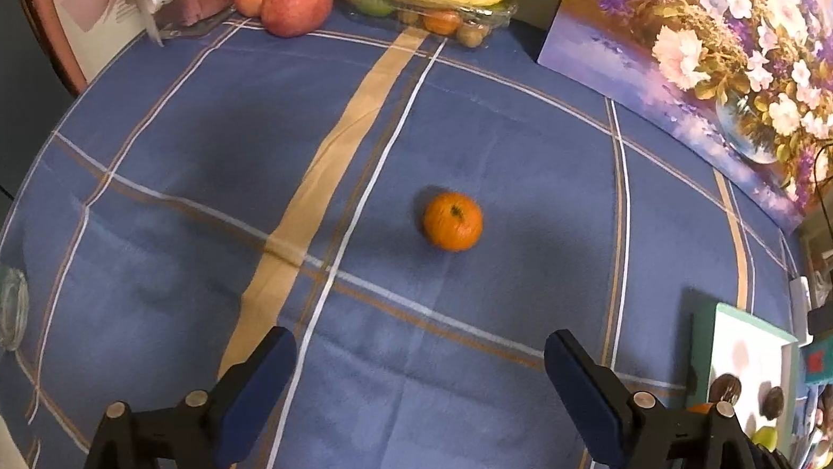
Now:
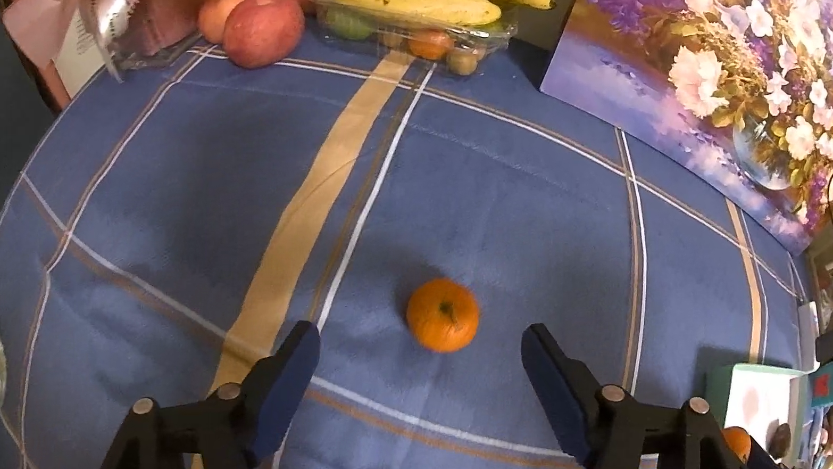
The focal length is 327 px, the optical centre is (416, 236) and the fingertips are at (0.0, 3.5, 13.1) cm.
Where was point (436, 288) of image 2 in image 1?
[448, 197]
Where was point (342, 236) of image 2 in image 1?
[371, 161]
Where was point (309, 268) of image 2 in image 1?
[342, 185]
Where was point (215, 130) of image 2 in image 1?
[256, 85]
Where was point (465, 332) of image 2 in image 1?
[471, 229]
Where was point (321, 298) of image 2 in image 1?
[352, 208]
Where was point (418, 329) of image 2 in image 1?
[433, 229]
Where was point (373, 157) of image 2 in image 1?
[396, 106]
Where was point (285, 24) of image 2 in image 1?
[319, 0]
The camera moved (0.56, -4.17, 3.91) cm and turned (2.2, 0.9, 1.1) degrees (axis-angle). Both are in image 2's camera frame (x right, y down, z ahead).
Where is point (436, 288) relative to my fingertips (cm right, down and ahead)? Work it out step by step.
Same point in image 1: (448, 197)
Lens distortion: small
With the camera's turn undone = (448, 197) rotated by (-2.2, -0.9, -1.1) degrees = (442, 209)
Disparity in y = 209 - 288 = -79 px
Pixels from centre = 209 - 236 = -27 px
Depth = (focal length × move down - pixels from centre × move ahead) / disparity = (327 × (-4.17) - (-27) × 3.91) / (-79) = (-1363.59 - (-105.57)) / (-79) = -1258.02 / (-79) = 15.9 cm
Right of the camera = (x - centre x) × depth / focal length = (436 - 416) × 15.9 / 327 = 1.0 cm
Down from the camera = (y - centre y) × depth / focal length = (288 - 236) × 15.9 / 327 = 2.5 cm
Offset = (right, down, depth) - fingertips = (1.0, 2.5, 15.9) - (0.0, 3.5, 13.1) = (1.0, -1.0, 2.8) cm
Between the fingers? no
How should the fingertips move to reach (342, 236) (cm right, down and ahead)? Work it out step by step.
Same point in image 1: (371, 161)
Lens distortion: small
With the camera's turn undone = (371, 161) rotated by (-2.2, -0.9, -1.1) degrees = (365, 175)
Disparity in y = 175 - 236 = -61 px
Pixels from centre = 175 - 236 = -61 px
Depth = (focal length × move down - pixels from centre × move ahead) / disparity = (327 × (-4.17) - (-61) × 3.91) / (-61) = (-1363.59 - (-238.51)) / (-61) = -1125.08 / (-61) = 18.4 cm
Right of the camera = (x - centre x) × depth / focal length = (342 - 416) × 18.4 / 327 = -4.2 cm
Down from the camera = (y - centre y) × depth / focal length = (236 - 236) × 18.4 / 327 = 0.0 cm
Offset = (right, down, depth) - fingertips = (-4.2, 0.0, 18.4) - (0.0, 3.5, 13.1) = (-4.2, -3.5, 5.3) cm
Between the fingers? no
